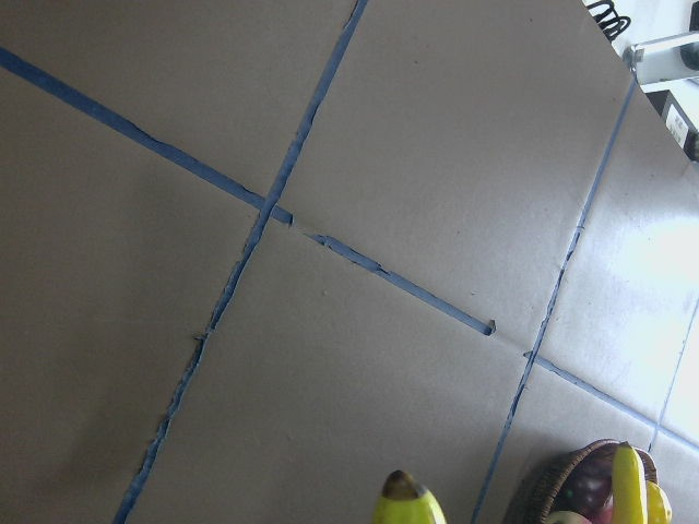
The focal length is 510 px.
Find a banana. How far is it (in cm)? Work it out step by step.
Location: (627, 466)
Opposite edges: (613, 483), (644, 483)
Size in pixels = 644 - 613 = 31 px
True size ~ 3.7 cm
Depth = focal length * true size / size in pixels = 510 * 3.7 / 31 = 60.9 cm
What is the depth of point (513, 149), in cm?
55.0
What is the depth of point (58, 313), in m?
0.319
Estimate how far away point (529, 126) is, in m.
0.560
